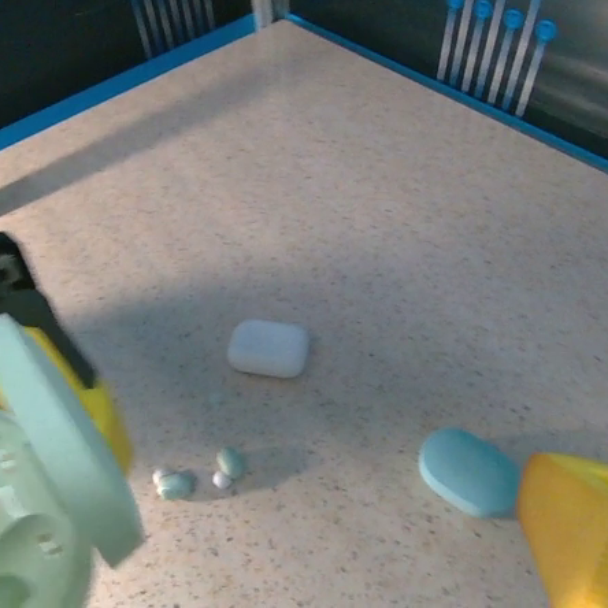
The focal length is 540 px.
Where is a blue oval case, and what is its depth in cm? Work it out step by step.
Position in the image: (467, 469)
Endpoints: (454, 506), (487, 441)
Size in pixels = sqrt((487 - 454)**2 + (506 - 441)**2) = 73 px
Real size ~ 4.4 cm
Distance = focal length * real size / size in pixels = 540 * 4.4 / 73 = 32.5 cm
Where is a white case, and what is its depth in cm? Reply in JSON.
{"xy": [269, 348], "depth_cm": 40.0}
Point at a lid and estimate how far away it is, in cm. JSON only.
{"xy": [59, 444], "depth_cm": 10.2}
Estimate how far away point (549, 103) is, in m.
0.550
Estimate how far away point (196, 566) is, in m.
0.328
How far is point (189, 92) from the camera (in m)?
0.690
